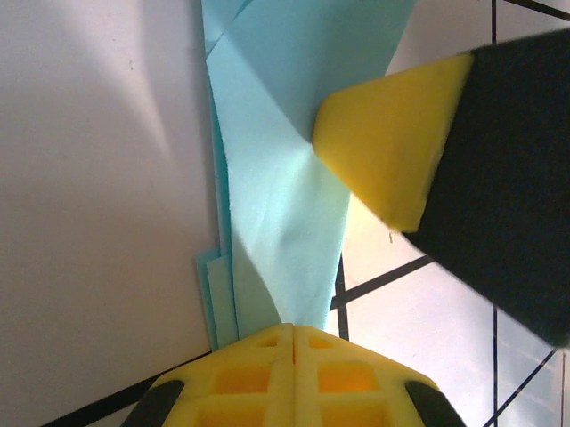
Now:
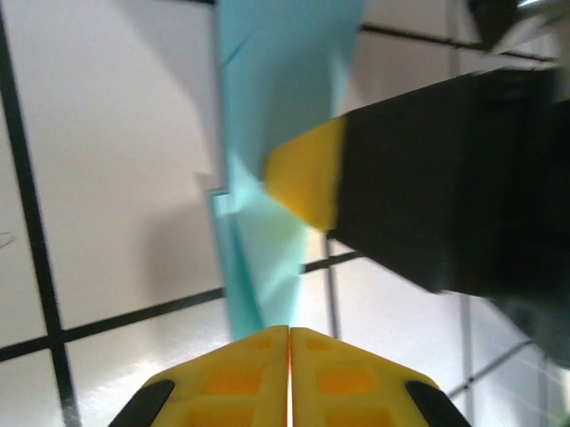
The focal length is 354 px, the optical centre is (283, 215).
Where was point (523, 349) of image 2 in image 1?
[547, 363]
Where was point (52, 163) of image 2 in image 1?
out of view
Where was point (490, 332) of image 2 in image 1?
[518, 352]
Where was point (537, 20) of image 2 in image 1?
out of view
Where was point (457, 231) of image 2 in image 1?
out of view
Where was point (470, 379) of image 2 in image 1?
[497, 410]
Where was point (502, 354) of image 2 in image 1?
[528, 374]
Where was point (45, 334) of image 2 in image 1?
out of view
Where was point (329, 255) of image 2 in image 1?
[341, 290]
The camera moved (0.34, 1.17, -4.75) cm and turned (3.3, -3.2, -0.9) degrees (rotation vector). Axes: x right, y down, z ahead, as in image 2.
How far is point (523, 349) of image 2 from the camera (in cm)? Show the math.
Match in image 1: (547, 363)
Lens distortion: small
With the camera's turn undone = (547, 363) rotated by (-3.3, 3.2, 0.9) degrees = (584, 400)
Parallax in x = 584 - 523 = 61 px
Pixels from centre = 584 - 283 = 301 px
Depth = (focal length × move right - pixels from centre × move ahead) / parallax = (354 × 0.34 - 301 × (-4.75)) / 61 = (120.36 - (-1429.75)) / 61 = 1550.11 / 61 = 25.4 cm
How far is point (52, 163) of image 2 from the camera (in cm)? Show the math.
Match in image 1: out of view, so can't triangulate
Estimated depth ≈ 9.7 cm
